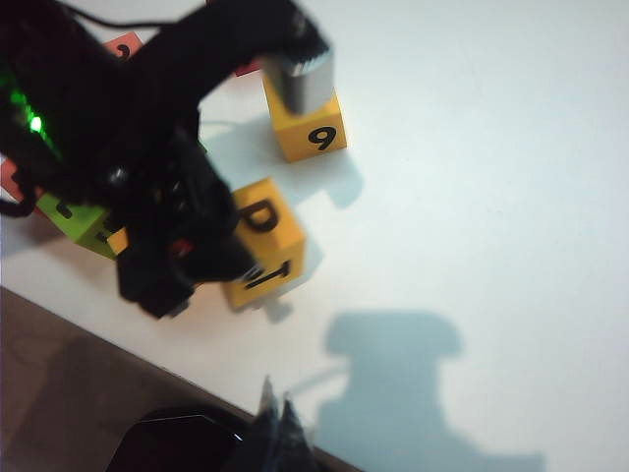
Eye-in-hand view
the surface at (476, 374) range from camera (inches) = 12
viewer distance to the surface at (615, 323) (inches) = 12
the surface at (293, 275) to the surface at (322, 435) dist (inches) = 4
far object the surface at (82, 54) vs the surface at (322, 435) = surface at (322, 435)
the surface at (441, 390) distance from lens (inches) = 12
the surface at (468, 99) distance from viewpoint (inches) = 14
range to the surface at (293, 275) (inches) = 12
